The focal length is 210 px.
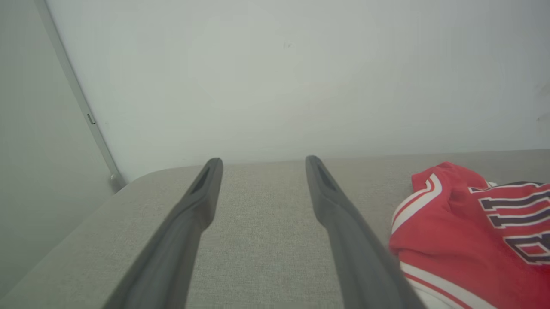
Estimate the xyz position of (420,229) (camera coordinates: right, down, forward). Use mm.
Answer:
(144, 80, 201)

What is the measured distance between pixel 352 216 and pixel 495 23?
2.510 feet

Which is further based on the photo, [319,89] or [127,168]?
[127,168]

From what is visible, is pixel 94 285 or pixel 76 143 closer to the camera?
pixel 94 285

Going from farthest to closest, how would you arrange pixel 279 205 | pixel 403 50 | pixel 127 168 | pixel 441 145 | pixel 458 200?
pixel 127 168, pixel 441 145, pixel 403 50, pixel 279 205, pixel 458 200

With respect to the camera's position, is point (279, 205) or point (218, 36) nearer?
point (279, 205)

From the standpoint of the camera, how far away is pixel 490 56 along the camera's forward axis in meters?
0.522

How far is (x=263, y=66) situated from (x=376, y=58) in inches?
11.95

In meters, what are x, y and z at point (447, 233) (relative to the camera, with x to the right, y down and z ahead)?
(0.159, 0.079, 0.185)

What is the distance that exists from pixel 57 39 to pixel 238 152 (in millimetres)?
625

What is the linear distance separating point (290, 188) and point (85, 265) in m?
0.318

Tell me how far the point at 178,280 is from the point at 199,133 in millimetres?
663

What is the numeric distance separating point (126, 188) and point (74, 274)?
224mm

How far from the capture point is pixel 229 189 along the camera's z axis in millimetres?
392

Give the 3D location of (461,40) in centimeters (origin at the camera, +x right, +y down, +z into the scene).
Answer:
(48.4, -27.8, 51.5)

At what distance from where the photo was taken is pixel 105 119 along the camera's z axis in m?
0.686

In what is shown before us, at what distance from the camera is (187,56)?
0.583m

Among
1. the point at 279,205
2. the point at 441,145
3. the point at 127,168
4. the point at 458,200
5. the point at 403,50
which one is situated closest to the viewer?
the point at 458,200

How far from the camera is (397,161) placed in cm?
43.8

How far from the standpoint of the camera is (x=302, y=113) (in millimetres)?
626

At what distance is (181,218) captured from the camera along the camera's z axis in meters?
0.070

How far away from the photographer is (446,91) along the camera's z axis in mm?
567

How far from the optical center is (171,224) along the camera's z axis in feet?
0.223
